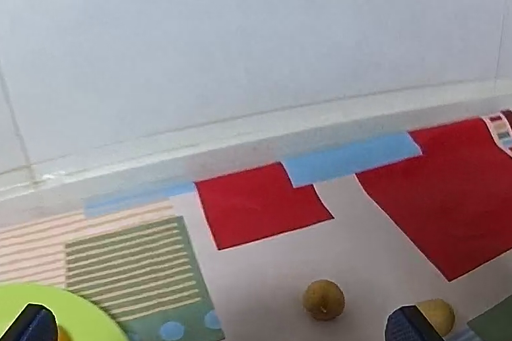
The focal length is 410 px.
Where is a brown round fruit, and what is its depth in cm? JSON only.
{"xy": [322, 300], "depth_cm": 25.0}
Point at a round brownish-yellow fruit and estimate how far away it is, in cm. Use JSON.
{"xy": [440, 312], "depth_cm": 22.5}
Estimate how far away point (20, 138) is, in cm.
33.6
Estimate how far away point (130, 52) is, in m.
0.33
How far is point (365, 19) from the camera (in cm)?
36.8
